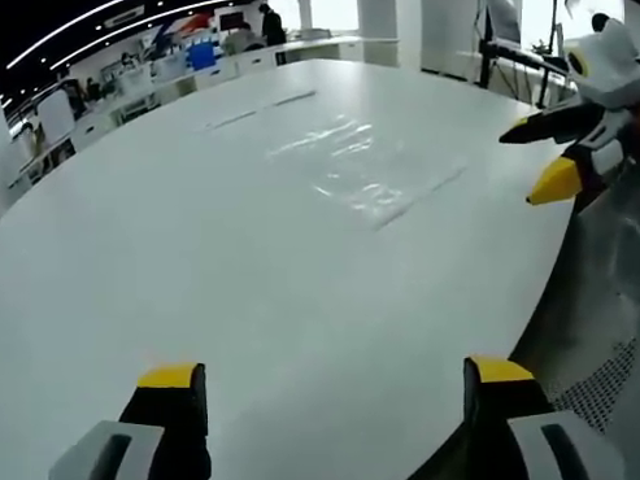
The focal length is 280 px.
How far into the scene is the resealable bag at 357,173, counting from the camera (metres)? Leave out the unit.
0.308

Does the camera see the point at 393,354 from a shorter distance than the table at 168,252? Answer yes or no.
Yes.

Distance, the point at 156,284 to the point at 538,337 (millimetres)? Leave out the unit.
318

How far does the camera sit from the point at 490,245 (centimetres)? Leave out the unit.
20.9

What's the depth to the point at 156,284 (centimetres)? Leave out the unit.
21.6

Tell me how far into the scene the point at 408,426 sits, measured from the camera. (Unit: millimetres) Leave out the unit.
122

